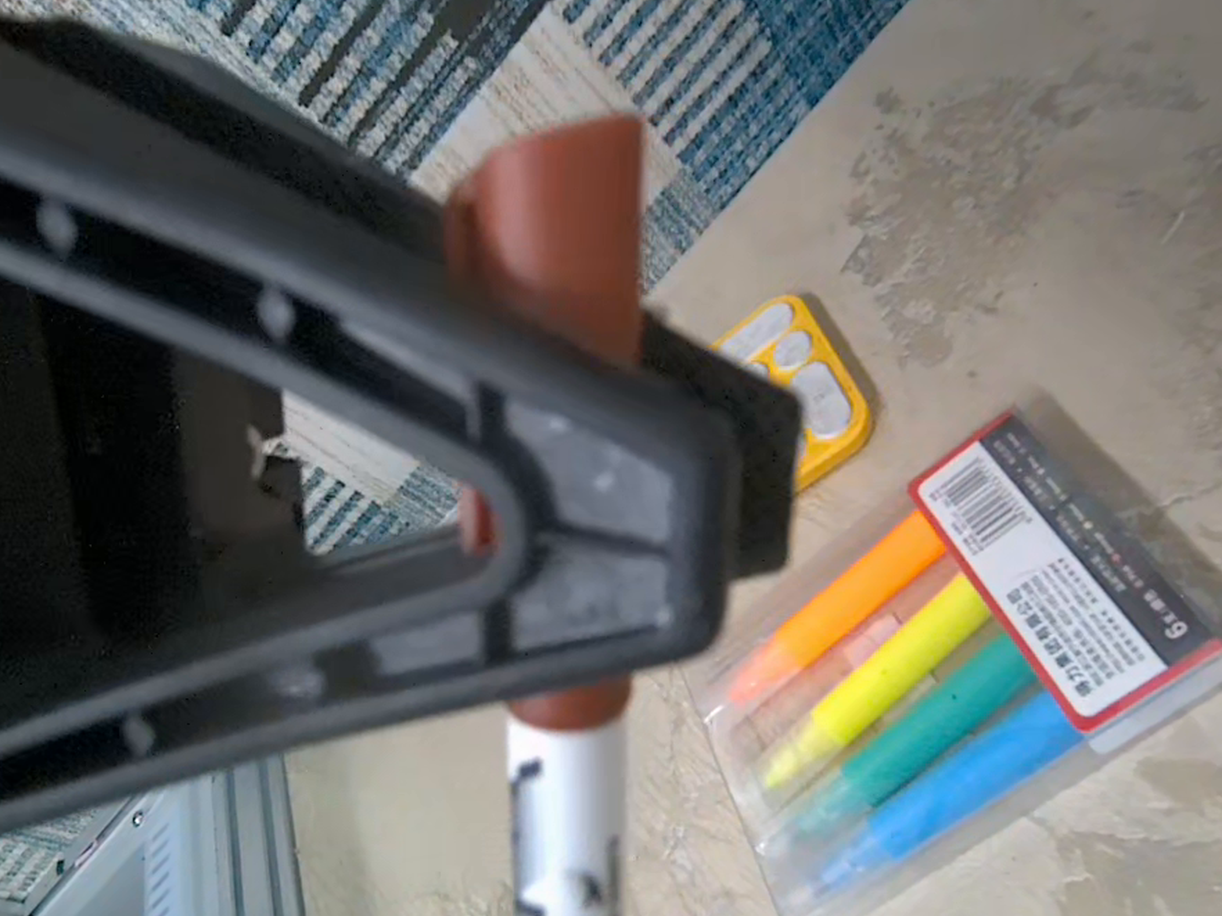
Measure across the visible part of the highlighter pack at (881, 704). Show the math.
Real span: about 13.4 cm
Endpoints: (738, 801), (1131, 537)
Apparent span = sqrt((1131 - 738)^2 + (801 - 537)^2) = 473 px
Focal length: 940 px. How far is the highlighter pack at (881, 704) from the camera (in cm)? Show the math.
Distance from the camera = focal length * real span / apparent span = 940 * 13.4 / 473 = 26.6 cm
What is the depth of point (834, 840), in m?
0.277
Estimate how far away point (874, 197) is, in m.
0.389
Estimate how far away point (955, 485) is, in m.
0.291
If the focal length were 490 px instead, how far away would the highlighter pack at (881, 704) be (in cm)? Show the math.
Distance from the camera = focal length * real span / apparent span = 490 * 13.4 / 473 = 13.9 cm
